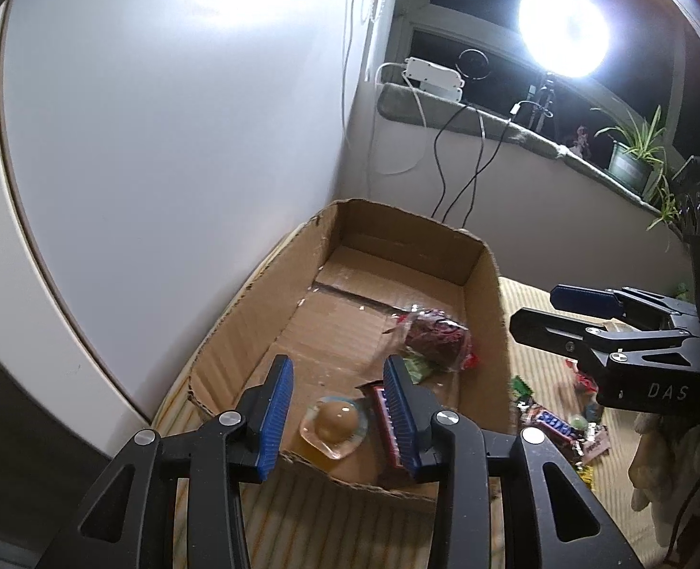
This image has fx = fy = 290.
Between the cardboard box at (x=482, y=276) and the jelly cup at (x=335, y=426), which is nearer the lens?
the jelly cup
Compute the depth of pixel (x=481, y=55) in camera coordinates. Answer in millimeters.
1284 mm
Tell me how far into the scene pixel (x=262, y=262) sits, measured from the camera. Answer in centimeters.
32 cm
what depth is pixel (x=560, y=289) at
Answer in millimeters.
173 mm
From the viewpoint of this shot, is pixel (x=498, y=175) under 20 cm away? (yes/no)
no
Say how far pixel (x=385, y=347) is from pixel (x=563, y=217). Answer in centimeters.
62 cm
